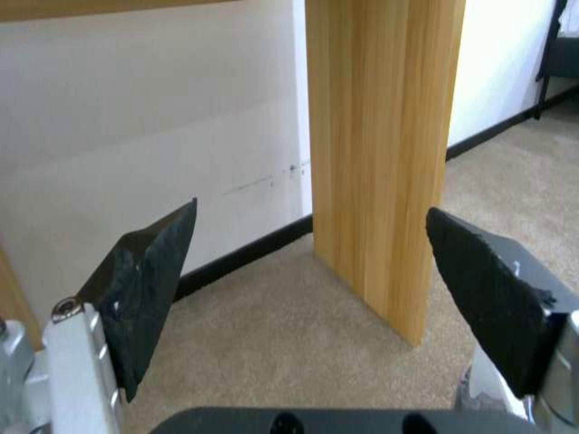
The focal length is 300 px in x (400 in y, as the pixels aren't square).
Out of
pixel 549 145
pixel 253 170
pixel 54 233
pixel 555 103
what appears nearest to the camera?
pixel 54 233

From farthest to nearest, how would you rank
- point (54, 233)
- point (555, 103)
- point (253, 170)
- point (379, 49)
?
1. point (555, 103)
2. point (253, 170)
3. point (54, 233)
4. point (379, 49)

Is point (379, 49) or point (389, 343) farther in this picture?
point (389, 343)

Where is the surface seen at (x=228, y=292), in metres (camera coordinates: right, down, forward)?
(-0.178, 0.171, 0.874)

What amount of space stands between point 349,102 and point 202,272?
555 mm

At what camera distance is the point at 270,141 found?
896mm

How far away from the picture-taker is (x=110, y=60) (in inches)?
25.13

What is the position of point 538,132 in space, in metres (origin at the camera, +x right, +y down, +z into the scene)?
(1.335, -0.328, 1.565)

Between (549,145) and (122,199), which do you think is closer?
(122,199)

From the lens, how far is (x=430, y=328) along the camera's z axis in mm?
718

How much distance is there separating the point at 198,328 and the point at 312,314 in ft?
1.003

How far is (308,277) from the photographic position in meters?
0.897

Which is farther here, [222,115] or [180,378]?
[222,115]

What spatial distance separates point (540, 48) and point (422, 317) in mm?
1639

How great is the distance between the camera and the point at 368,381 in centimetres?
63.3

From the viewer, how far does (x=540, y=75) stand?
5.474 feet

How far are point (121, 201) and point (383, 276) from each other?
0.660 m

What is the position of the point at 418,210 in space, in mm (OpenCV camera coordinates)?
(256, -7, 583)

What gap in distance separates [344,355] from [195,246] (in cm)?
47.2

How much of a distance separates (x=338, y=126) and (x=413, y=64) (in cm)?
24.2

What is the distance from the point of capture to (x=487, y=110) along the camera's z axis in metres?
1.488

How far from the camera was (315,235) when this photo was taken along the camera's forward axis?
966mm

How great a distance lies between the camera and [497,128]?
5.201ft
